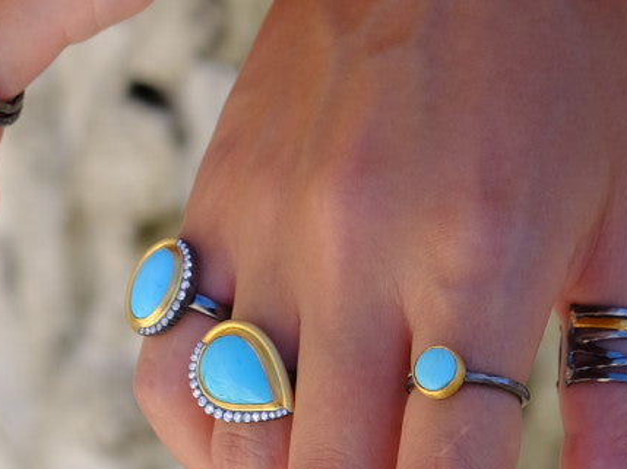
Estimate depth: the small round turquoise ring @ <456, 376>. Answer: 419 mm
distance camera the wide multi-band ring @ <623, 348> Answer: 436 mm
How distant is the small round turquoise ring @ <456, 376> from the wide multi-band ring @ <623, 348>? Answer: 36 mm
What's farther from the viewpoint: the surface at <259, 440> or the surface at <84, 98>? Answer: The surface at <84, 98>
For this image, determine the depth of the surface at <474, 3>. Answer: 460 mm
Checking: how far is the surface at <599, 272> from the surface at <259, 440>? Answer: 68 mm
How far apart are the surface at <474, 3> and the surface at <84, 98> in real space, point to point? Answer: 234 mm
